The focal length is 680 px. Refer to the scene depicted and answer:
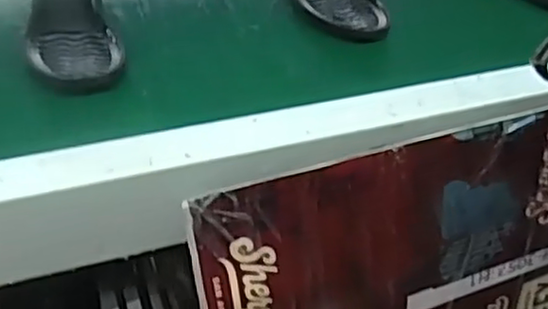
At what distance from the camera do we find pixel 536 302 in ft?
2.219

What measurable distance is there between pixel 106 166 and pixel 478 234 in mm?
317

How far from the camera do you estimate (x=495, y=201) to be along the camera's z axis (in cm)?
57.1

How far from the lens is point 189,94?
569mm

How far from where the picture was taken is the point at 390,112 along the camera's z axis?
20.87 inches

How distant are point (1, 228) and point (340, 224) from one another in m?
0.244

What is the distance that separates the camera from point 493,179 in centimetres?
55.4

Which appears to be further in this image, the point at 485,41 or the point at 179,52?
the point at 485,41

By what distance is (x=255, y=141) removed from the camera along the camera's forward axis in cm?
50.0

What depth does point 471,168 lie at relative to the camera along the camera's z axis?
53.9 centimetres

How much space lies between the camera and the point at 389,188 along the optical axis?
0.521m

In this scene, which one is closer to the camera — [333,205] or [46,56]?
[333,205]

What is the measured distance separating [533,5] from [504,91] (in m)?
0.218

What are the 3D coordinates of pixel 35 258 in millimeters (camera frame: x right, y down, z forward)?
(-170, 74, 493)

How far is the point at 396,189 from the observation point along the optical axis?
523mm

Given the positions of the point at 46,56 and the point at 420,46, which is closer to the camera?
the point at 46,56

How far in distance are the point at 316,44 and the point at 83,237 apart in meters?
0.272

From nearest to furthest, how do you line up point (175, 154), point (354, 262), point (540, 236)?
point (175, 154)
point (354, 262)
point (540, 236)

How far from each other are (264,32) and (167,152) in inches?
7.64

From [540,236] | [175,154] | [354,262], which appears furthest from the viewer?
[540,236]

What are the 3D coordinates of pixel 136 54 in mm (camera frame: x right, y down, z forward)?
(-118, -86, 586)

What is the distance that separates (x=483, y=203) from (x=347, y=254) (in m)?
0.125

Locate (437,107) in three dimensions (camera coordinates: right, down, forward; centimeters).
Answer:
(13.0, -3.8, 53.8)
